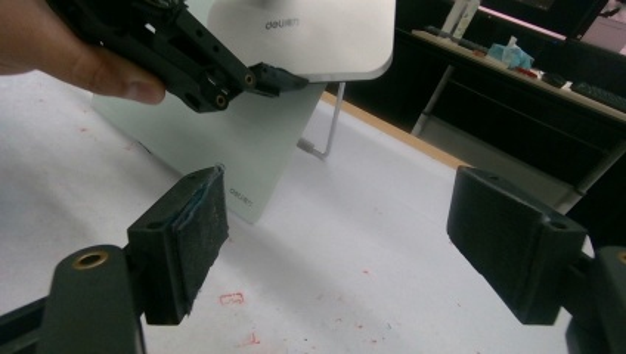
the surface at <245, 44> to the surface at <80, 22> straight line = 9.9 cm
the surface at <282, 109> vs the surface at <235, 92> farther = the surface at <282, 109>
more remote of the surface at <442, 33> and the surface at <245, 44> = the surface at <442, 33>
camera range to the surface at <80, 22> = 13.5 cm
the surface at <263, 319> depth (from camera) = 19.0 cm
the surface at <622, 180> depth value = 140.6 cm
